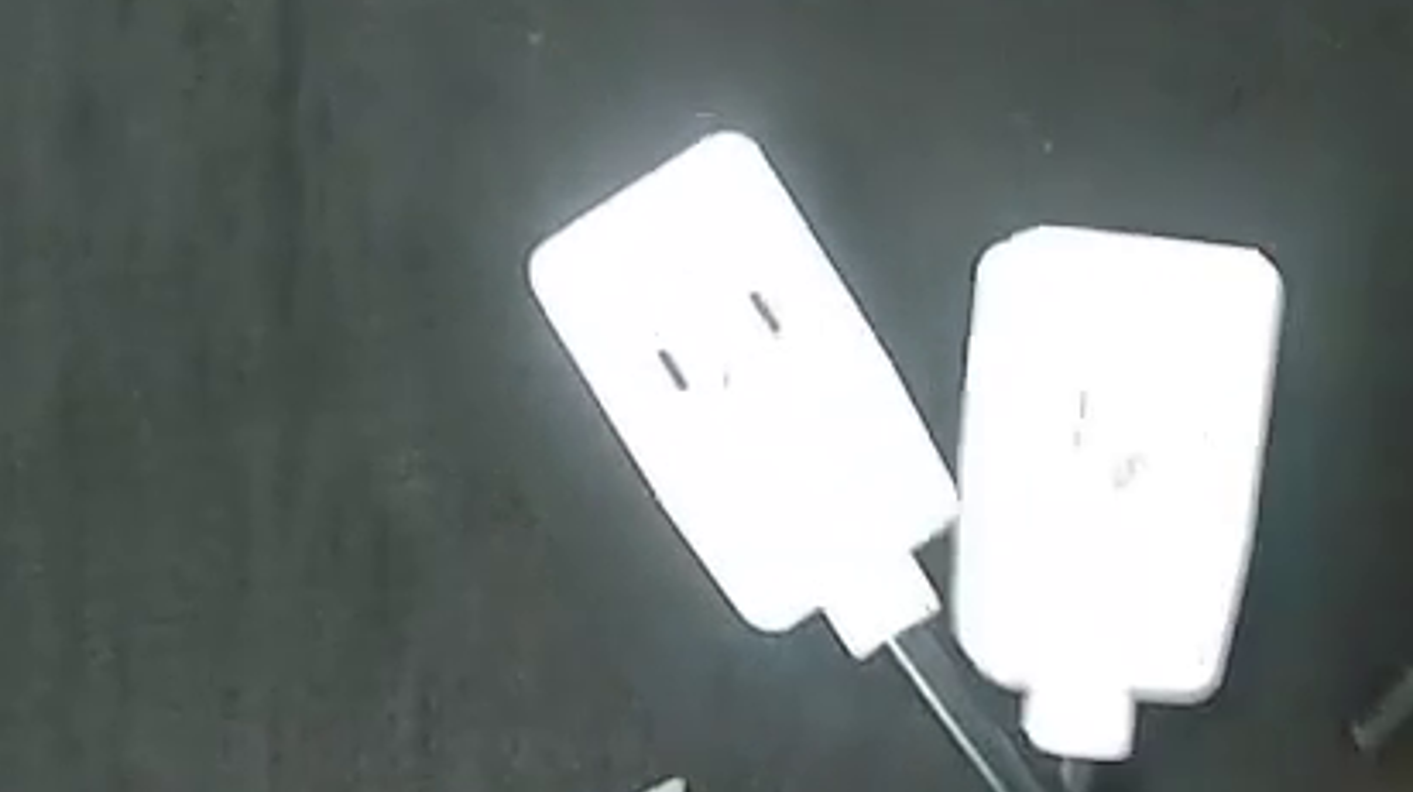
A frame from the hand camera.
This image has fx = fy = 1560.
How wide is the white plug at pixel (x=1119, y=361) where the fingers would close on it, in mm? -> Approximately 31 mm
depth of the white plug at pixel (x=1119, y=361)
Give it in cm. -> Approximately 16.2 cm
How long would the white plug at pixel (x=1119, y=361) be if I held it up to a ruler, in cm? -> Approximately 5.5 cm
